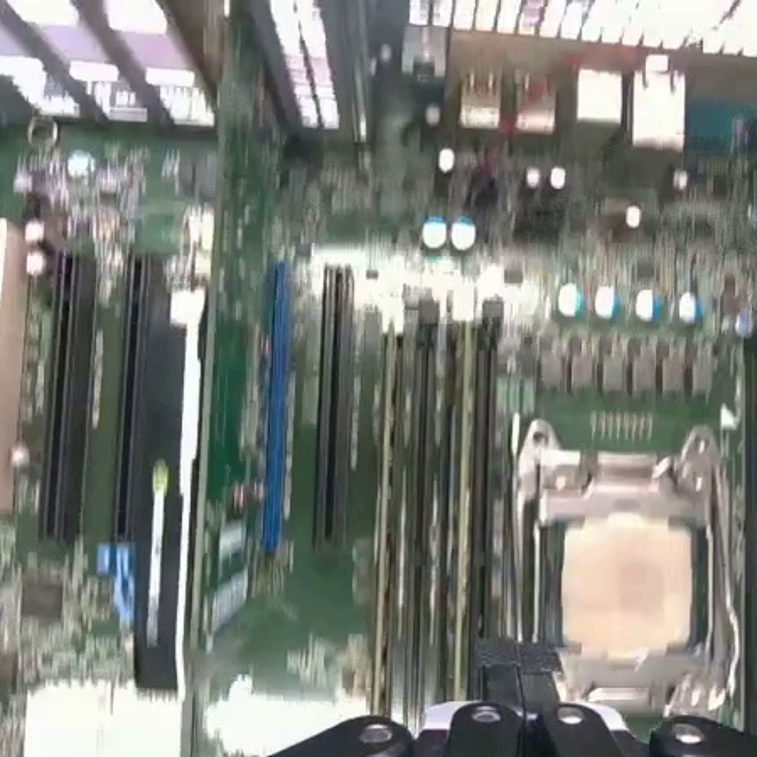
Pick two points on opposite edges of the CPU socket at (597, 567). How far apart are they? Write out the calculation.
Physical size ≈ 7.5 cm
Edge pixels: (510, 567), (730, 567)
Apparent size = 730 − 510 = 220 px
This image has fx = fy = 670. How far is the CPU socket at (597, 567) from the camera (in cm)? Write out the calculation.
Depth = focal length × physical size ÷ apparent size = 670 × 7.5 ÷ 220 = 22.8 cm
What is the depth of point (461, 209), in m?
0.224
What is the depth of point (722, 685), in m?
0.220
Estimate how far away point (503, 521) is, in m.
0.218
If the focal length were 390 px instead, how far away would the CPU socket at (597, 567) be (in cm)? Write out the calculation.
Depth = focal length × physical size ÷ apparent size = 390 × 7.5 ÷ 220 = 13.3 cm
